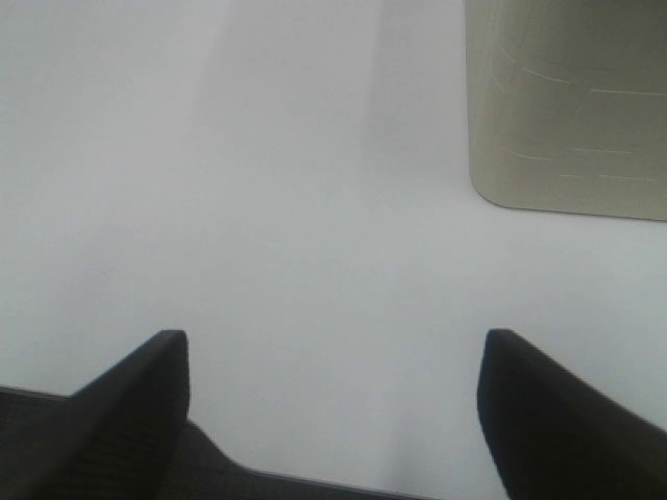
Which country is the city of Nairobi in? Nairobi is in Kenya.
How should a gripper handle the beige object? Approach it slowly and grip it gently, since only part of it is in view and its full shape isn't clear.
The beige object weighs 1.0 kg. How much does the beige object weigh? 1.0 kg
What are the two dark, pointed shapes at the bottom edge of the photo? They look like the fingers of the gripper that the camera is mounted on.
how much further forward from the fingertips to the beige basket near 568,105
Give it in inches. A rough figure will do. 8 inches
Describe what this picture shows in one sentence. A plain, pale grey-white surface fills most of the view, with part of a beige object with rounded corners at the upper right and two dark gripper fingers at the bottom.
